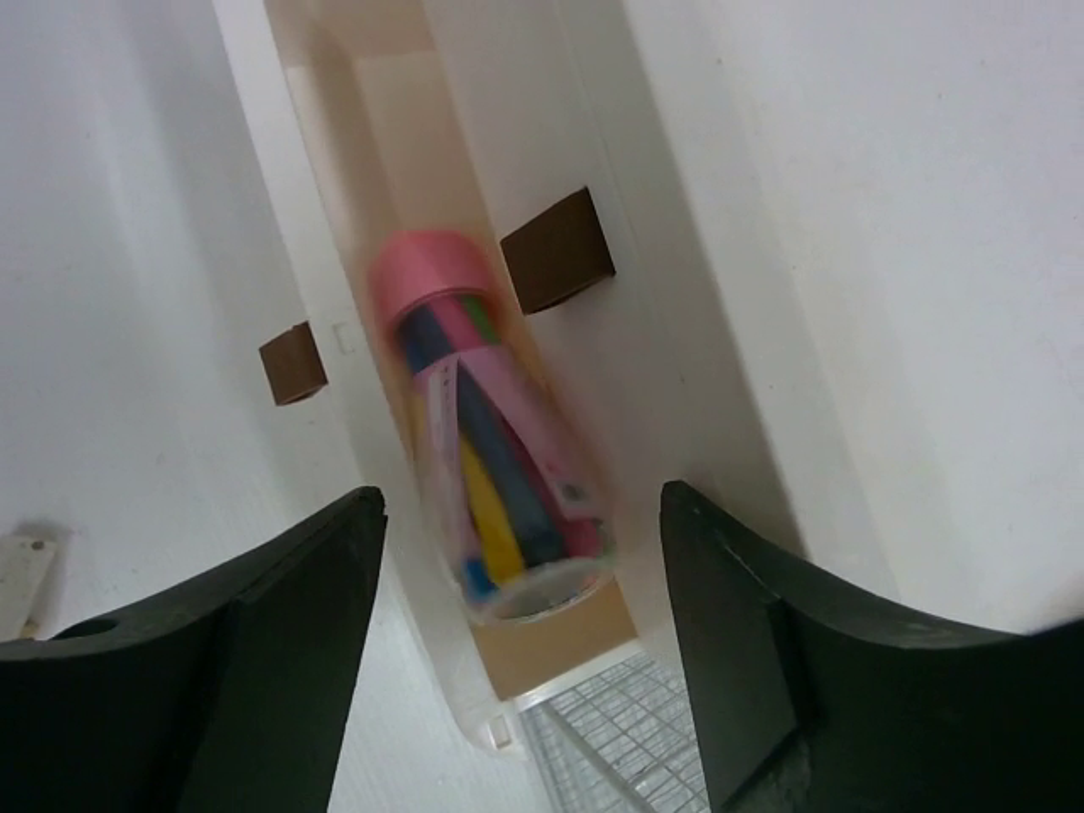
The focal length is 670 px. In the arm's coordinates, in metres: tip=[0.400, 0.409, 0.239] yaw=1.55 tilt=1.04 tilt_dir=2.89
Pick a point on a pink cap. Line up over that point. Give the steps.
Pink cap: pixel (419, 266)
Spot straight below the gripper: (484, 497)
Error right in the picture ≈ -0.014 m
Error up in the picture ≈ 0.068 m
Picture right, in the arm's axes = (cos(yaw), sin(yaw)) = (cos(1.55), sin(1.55)) = (0.021, 1.000)
Picture up, in the arm's axes = (-sin(yaw), cos(yaw)) = (-1.000, 0.021)
Move = error right * picture right + error up * picture up = -0.014 * (0.021, 1.000) + 0.068 * (-1.000, 0.021) = (-0.068, -0.013) m
Goal = tip + move = (0.400, 0.409) + (-0.068, -0.013) = (0.332, 0.396) m
Distance to move = sqrt((-0.068)^2 + (-0.013)^2) = 0.069 m
Lined up before the move (within 0.02 m)? 0.069 >= 0.02, so no
